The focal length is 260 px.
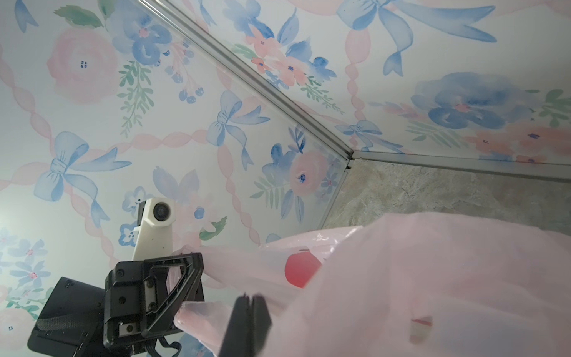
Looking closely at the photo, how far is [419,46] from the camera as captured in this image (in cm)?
38.6

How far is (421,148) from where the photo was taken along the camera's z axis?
0.638 m

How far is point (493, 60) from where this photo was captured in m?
0.358

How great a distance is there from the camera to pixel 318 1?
1.271 ft

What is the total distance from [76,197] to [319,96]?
599 mm

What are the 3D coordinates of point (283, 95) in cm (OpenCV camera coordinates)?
(-1.2, -22.0, 72.4)

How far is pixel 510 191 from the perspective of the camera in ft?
1.599

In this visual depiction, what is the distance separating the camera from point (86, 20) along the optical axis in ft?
1.612

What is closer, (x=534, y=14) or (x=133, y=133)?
(x=534, y=14)

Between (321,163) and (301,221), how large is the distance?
0.603ft

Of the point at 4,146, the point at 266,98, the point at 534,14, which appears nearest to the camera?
the point at 534,14

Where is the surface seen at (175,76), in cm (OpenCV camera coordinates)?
(-27.6, -23.8, 59.7)

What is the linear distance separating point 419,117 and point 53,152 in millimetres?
749

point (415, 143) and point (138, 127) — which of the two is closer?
point (138, 127)

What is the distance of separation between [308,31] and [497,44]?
257 mm

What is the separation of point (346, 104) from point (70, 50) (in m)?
0.621

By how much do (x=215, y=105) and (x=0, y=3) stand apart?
464mm

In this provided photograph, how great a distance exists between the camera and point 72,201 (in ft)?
1.675

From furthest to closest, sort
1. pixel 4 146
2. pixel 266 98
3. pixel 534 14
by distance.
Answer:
pixel 266 98 > pixel 4 146 > pixel 534 14

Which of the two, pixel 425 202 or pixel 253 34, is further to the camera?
pixel 425 202

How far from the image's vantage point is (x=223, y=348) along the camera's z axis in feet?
0.234

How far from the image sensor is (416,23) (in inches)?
13.92

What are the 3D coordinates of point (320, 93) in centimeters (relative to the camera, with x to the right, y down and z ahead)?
(7.8, -19.2, 62.6)
